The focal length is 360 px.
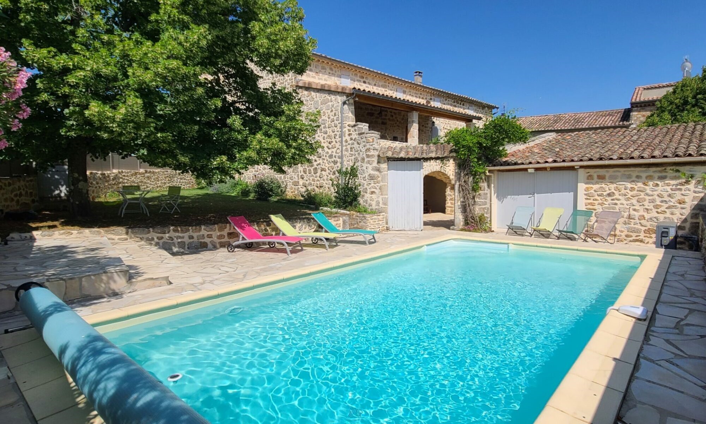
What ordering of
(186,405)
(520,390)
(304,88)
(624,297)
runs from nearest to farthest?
(186,405) → (520,390) → (624,297) → (304,88)

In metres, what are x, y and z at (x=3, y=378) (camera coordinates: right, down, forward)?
(-3.05, 1.45, 3.18)

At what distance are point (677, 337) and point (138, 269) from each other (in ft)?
25.6

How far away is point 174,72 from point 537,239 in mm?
10365

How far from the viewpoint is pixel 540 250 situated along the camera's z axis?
400 inches

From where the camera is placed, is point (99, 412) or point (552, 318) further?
point (552, 318)

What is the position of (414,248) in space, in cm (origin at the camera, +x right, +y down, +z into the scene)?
(174, 105, 1038)

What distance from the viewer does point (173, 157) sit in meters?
8.39

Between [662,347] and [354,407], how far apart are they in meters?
3.24

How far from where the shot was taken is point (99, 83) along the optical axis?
286 inches

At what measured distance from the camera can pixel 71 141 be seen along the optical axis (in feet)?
29.1

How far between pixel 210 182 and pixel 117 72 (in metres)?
2.98

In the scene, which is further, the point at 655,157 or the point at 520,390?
the point at 655,157

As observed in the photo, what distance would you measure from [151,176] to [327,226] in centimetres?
1340

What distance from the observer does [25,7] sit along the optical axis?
7180mm

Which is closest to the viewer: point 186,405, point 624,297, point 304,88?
point 186,405

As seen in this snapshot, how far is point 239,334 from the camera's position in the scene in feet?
16.3

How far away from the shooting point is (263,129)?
955 centimetres

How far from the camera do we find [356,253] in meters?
9.20

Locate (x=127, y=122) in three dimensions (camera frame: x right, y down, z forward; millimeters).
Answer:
(-4382, -1742, 7105)

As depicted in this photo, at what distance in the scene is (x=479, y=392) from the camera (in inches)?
145

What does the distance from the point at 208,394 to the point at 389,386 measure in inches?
71.6

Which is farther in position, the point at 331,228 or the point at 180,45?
the point at 331,228
